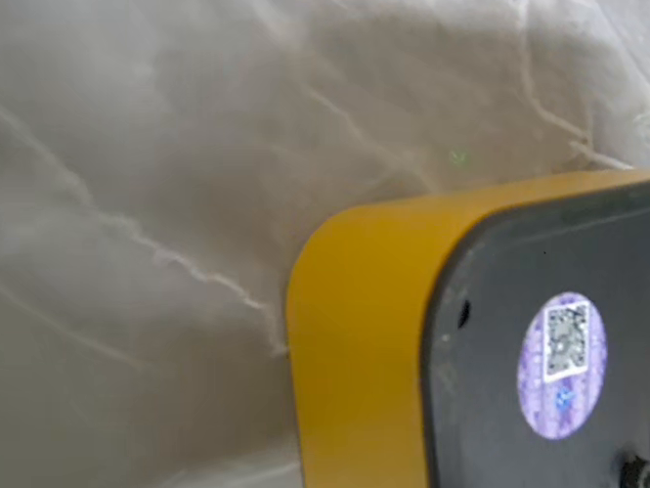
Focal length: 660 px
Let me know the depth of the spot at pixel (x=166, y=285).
Around 0.11 meters.

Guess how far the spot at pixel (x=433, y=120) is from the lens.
Around 0.13 meters.

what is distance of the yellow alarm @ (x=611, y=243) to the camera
Around 0.11 meters.

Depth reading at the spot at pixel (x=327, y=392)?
Around 0.11 meters.

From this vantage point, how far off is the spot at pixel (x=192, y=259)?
Around 0.11 meters.

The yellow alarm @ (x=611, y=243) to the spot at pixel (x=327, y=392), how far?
Around 0.05 meters.

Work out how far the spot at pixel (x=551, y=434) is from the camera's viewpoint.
Around 0.10 meters.

